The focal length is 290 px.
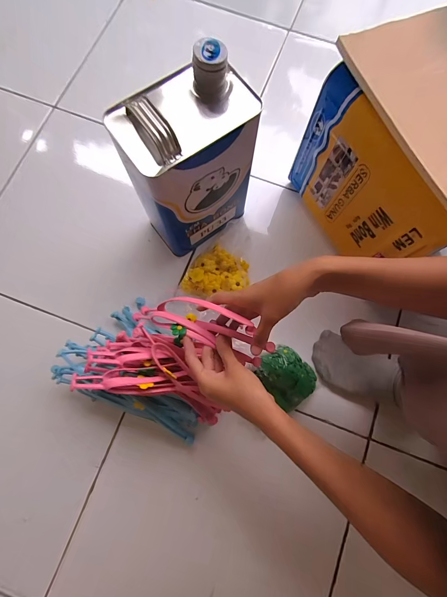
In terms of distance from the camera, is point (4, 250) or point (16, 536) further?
point (4, 250)

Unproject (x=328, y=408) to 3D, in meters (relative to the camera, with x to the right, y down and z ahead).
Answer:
(0.180, 0.188, 0.492)

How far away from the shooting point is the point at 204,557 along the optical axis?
45.3cm

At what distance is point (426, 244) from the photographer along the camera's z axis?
0.353m

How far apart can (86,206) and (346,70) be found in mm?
501

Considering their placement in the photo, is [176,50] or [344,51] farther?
[176,50]

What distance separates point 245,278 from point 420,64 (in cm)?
34.9

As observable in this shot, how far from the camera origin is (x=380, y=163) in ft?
1.154

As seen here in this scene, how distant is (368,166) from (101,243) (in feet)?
1.612

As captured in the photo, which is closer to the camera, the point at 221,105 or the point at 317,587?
the point at 221,105

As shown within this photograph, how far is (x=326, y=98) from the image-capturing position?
373mm

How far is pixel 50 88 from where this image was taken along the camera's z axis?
3.567 ft

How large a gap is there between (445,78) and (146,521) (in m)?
0.733

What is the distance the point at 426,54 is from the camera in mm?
333

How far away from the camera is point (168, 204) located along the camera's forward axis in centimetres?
37.3

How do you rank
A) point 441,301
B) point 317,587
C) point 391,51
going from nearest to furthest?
point 441,301, point 391,51, point 317,587

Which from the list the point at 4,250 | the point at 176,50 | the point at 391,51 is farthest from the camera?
the point at 176,50

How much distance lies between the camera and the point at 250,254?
0.548 meters

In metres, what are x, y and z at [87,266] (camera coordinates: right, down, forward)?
(-0.267, -0.063, 0.561)

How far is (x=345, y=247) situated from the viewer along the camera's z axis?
19.50 inches

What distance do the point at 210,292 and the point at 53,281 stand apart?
301mm

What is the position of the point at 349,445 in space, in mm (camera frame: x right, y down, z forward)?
(209, 243, 474)

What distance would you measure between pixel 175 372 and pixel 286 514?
0.295m
